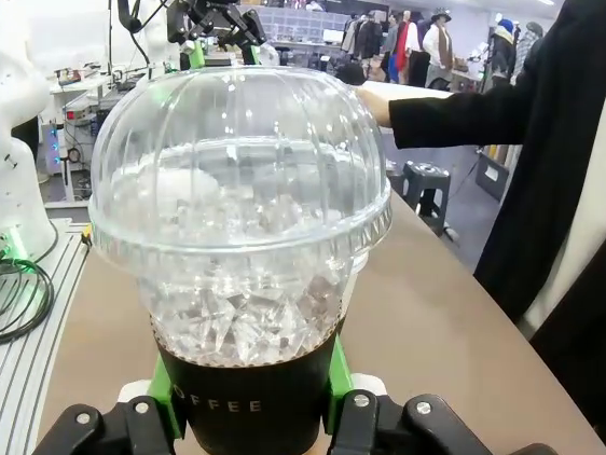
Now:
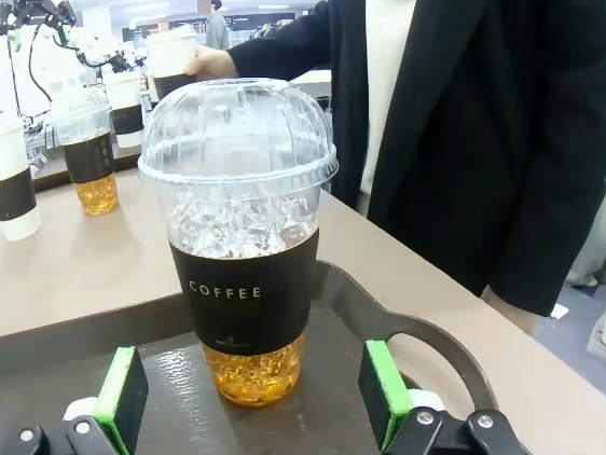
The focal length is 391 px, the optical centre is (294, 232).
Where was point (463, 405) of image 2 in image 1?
out of view
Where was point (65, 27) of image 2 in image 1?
[254, 48]
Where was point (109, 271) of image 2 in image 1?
hidden
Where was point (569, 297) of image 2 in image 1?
out of view
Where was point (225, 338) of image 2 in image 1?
moved
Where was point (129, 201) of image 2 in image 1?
hidden
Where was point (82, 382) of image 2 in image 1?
out of view
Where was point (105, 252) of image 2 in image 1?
hidden
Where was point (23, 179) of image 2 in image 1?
hidden
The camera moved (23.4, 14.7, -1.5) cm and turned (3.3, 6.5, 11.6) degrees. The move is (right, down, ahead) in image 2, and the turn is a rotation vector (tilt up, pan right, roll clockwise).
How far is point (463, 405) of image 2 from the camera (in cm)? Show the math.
Same point in image 1: out of view, so can't triangulate
Depth ≈ 21.0 cm
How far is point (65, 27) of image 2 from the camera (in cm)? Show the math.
Same point in image 1: (254, 48)
Lens distortion: too large to triangulate
Depth ≈ 53.1 cm
